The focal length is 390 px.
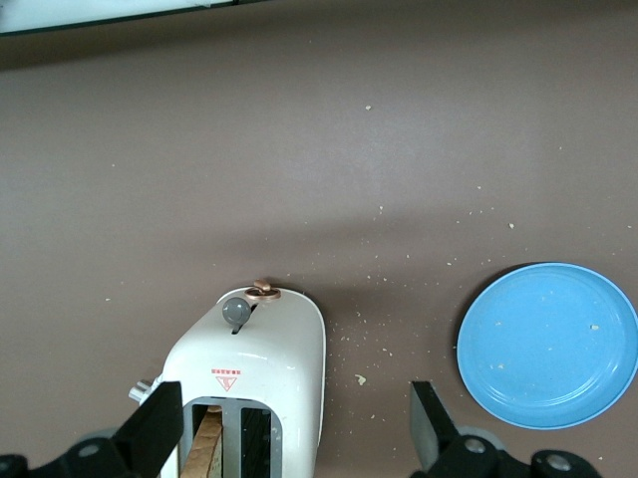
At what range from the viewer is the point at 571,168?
0.424m

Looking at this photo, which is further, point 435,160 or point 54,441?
point 54,441

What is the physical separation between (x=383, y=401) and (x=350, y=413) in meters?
0.044

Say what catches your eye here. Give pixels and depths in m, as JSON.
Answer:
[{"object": "slice", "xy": [206, 448], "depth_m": 0.301}, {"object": "toaster", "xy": [255, 358], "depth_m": 0.310}]

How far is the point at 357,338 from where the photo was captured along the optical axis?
0.469 m

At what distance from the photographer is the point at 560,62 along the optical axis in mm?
408

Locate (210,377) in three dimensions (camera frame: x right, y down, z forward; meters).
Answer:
(-0.090, 0.109, 0.312)

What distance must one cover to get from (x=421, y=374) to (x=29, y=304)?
503mm

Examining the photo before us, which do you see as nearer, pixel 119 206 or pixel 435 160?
pixel 435 160

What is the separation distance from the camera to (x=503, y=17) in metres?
0.406

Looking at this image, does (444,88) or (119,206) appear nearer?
(444,88)

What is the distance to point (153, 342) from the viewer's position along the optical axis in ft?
1.596

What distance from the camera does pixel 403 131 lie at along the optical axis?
0.430 metres

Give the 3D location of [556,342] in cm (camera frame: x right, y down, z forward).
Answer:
(27.4, 11.5, 44.7)

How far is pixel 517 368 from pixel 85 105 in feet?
1.959

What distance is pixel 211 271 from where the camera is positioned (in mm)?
468

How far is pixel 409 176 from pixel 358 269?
12.1 centimetres

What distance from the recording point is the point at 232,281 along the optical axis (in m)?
0.468
